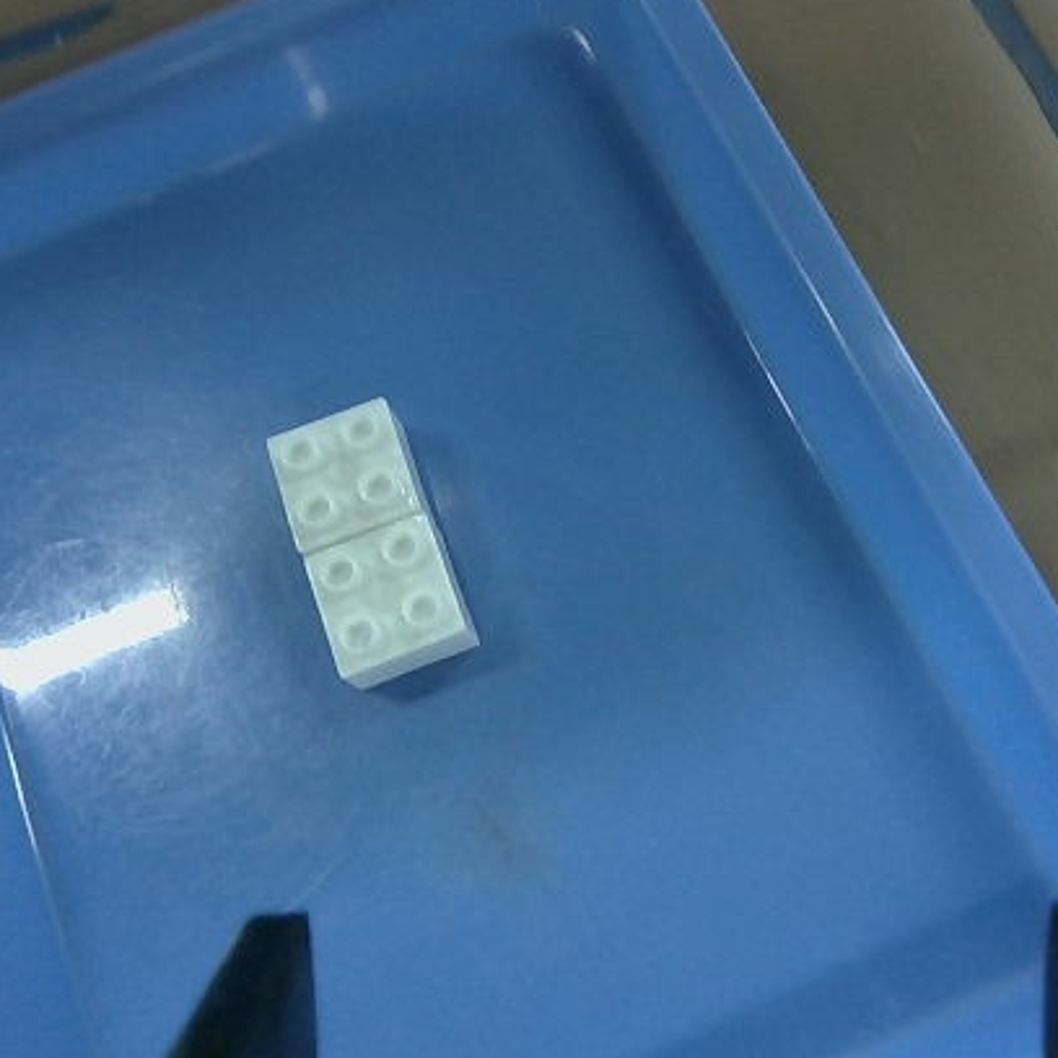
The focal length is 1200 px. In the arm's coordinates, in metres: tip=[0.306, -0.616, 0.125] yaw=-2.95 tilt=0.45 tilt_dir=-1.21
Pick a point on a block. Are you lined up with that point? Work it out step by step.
Block: pixel (385, 589)
Where the gripper would land: (686, 939)
Error right in the image: about -0.068 m
Error up in the image: about 0.078 m
Image right, in the arm's axes = (cos(yaw), sin(yaw)) = (cos(-2.95), sin(-2.95)) = (-0.982, -0.190)
Image up, in the arm's axes = (-sin(yaw), cos(yaw)) = (0.190, -0.982)
Move = error right * image right + error up * image up = -0.068 * (-0.982, -0.190) + 0.078 * (0.190, -0.982) = (0.082, -0.064) m
New position = tip + move = (0.306, -0.616) + (0.082, -0.064) = (0.388, -0.680) m
Distance to move = sqrt(0.082^2 + (-0.064)^2) = 0.104 m
Lined up (within 0.02 m)? 0.104 >= 0.02, so no
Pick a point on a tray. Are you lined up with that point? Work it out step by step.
Tray: pixel (719, 844)
Where the gripper would land: (686, 939)
Error right in the image: about 0.008 m
Error up in the image: about 0.021 m
Image right, in the arm's axes = (cos(yaw), sin(yaw)) = (cos(-2.95), sin(-2.95)) = (-0.982, -0.190)
Image up, in the arm's axes = (-sin(yaw), cos(yaw)) = (0.190, -0.982)
Move = error right * image right + error up * image up = 0.008 * (-0.982, -0.190) + 0.021 * (0.190, -0.982) = (-0.004, -0.022) m
New position = tip + move = (0.306, -0.616) + (-0.004, -0.022) = (0.302, -0.638) m
Distance to move = sqrt((-0.004)^2 + (-0.022)^2) = 0.022 m
Lined up (within 0.02 m)? 0.022 >= 0.02, so no
